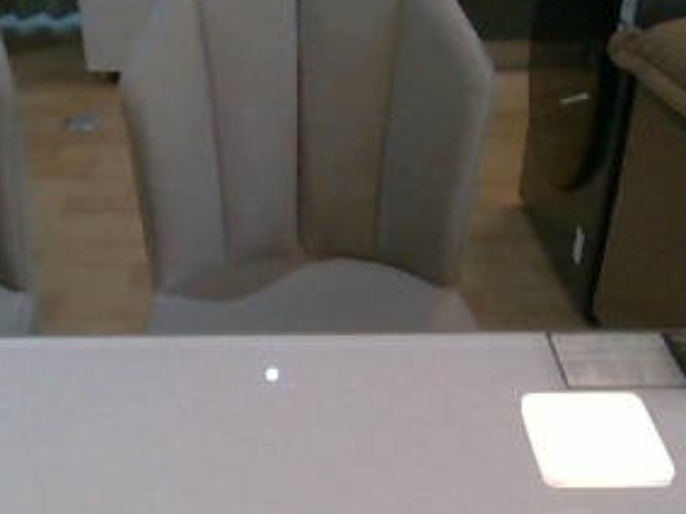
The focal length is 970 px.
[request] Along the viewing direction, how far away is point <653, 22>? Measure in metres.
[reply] 1.863 metres, roughly.
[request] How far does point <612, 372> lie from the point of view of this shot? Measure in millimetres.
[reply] Roughly 744 millimetres.
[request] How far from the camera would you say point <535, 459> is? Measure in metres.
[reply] Depth: 0.661 metres.
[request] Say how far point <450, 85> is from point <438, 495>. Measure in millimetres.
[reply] 676 millimetres or so.
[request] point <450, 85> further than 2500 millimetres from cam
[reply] nope
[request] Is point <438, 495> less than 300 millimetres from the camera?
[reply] nope
